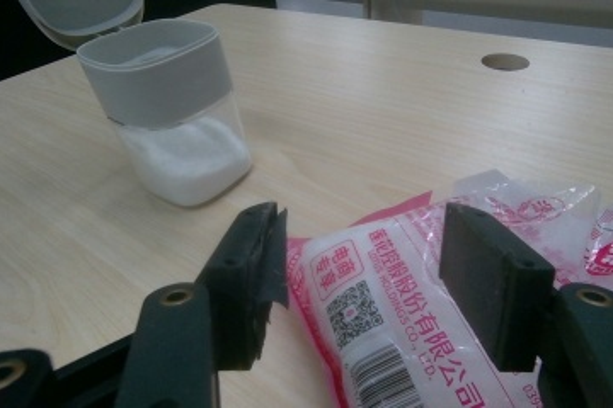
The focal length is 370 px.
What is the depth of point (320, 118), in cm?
34.5
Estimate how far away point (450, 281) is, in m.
0.097
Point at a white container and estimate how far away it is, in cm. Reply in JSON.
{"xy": [155, 63], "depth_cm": 19.6}
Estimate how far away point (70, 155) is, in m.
0.334
